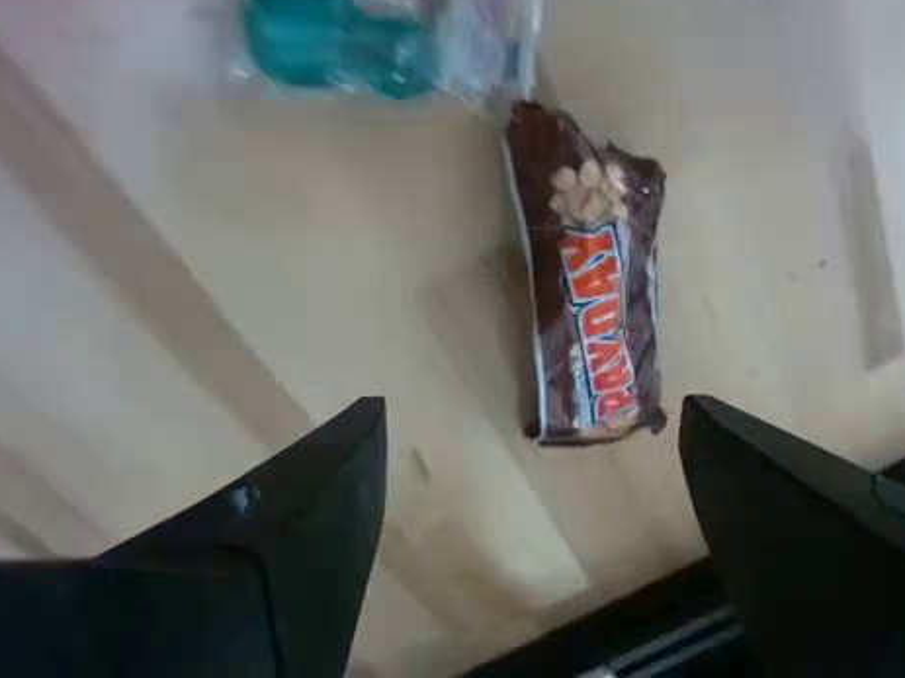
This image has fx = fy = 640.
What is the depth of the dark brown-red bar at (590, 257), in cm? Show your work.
Physical size ≈ 8.7 cm
Opposite edges: (581, 129), (604, 443)
Size in pixels = √((604 − 581)² + (443 − 129)²) = 315 px
Distance = focal length × physical size / size in pixels = 640 × 8.7 / 315 = 17.7 cm
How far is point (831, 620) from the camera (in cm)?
7.0
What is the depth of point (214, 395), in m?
0.179
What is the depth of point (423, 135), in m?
0.158
